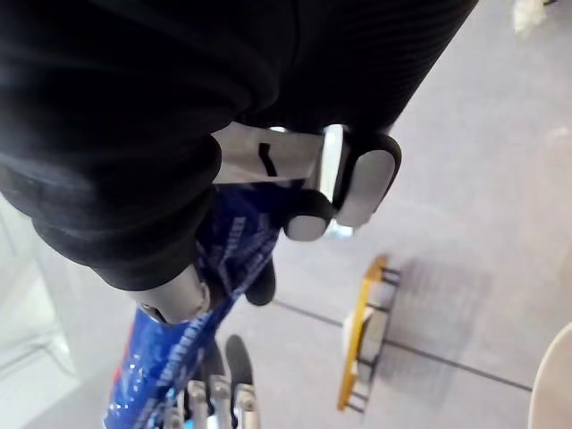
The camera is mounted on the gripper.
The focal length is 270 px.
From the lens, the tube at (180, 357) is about 14.5 centimetres away.
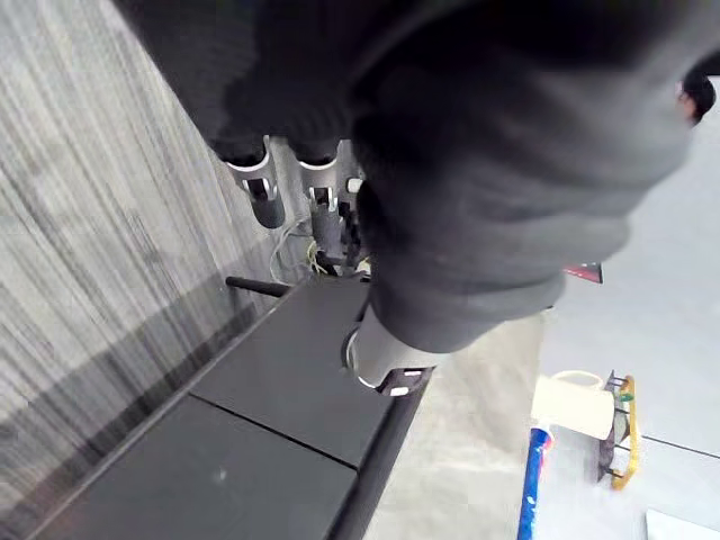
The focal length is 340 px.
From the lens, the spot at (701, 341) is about 111.6 centimetres away.
